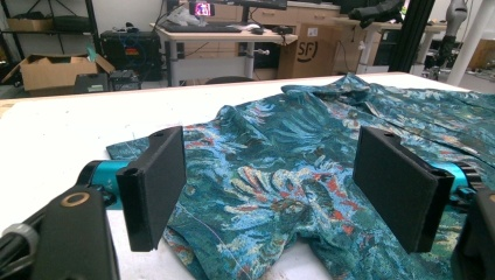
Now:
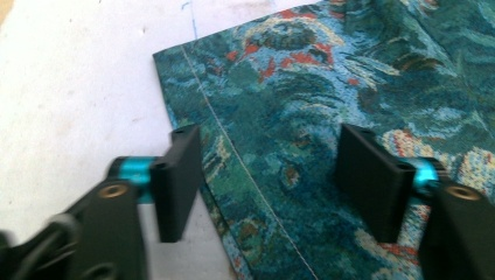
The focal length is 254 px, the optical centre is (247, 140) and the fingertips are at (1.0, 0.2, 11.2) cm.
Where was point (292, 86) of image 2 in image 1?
[191, 155]
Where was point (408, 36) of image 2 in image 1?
[249, 131]
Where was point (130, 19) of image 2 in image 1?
[89, 133]
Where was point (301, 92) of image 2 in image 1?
[196, 157]
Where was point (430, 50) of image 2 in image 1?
[258, 136]
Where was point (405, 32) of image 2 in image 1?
[247, 130]
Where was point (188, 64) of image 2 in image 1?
[130, 149]
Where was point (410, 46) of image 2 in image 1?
[250, 135]
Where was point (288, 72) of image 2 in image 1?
[189, 149]
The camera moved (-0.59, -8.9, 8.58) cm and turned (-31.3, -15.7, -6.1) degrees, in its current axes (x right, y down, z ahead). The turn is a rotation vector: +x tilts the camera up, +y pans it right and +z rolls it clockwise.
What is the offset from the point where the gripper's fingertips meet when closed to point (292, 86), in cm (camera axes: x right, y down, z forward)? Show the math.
Match in image 1: (191, 155)
Lens distortion: small
Corrected for the turn = (191, 155) rotated by (31.3, 15.7, 6.1) degrees = (267, 3)
Disparity in y = 3 - 86 = -83 px
Pixels from centre = 3 - 140 = -137 px
Depth = (focal length × move down - pixels from centre × move ahead) / disparity = (254 × (-8.9) - (-137) × 8.58) / (-83) = (-2260.6 - (-1175.46)) / (-83) = -1085.14 / (-83) = 13.1 cm
Right of the camera = (x - centre x) × depth / focal length = (292 - 247) × 13.1 / 254 = 2.3 cm
Down from the camera = (y - centre y) × depth / focal length = (86 - 140) × 13.1 / 254 = -2.8 cm
From the fingertips = (right, down, depth) - fingertips = (2.3, -2.8, 13.1) - (1.0, 0.2, 11.2) = (1.3, -3.0, 1.9) cm
Between the fingers? no
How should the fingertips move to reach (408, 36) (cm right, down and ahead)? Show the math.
Match in image 1: (249, 131)
Lens distortion: small
Corrected for the turn = (249, 131) rotated by (31.3, 15.7, 6.1) degrees = (340, -27)
Disparity in x = 340 - 408 = -68 px
Pixels from centre = 340 - 247 = 93 px
Depth = (focal length × move right - pixels from centre × move ahead) / disparity = (254 × (-0.59) - 93 × 8.58) / (-68) = (-149.86 - 797.94) / (-68) = -947.8 / (-68) = 13.9 cm
Right of the camera = (x - centre x) × depth / focal length = (408 - 247) × 13.9 / 254 = 8.8 cm
Down from the camera = (y - centre y) × depth / focal length = (36 - 140) × 13.9 / 254 = -5.7 cm
From the fingertips = (right, down, depth) - fingertips = (8.8, -5.7, 13.9) - (1.0, 0.2, 11.2) = (7.8, -5.9, 2.7) cm
Between the fingers? no
